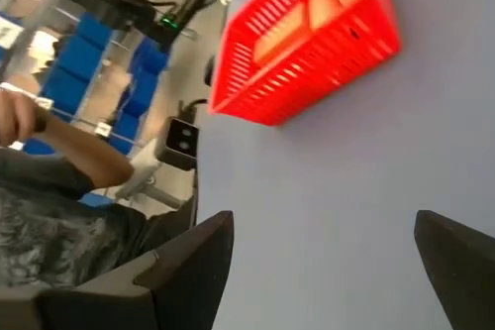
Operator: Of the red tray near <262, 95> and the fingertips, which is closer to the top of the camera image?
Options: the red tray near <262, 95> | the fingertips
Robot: the red tray near <262, 95>
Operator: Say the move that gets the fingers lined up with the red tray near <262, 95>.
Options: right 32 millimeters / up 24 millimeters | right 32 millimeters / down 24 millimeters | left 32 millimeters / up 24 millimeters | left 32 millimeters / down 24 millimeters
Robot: left 32 millimeters / up 24 millimeters
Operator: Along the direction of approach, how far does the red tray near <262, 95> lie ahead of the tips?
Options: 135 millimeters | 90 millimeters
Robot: 135 millimeters
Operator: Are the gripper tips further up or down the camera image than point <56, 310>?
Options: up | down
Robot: up
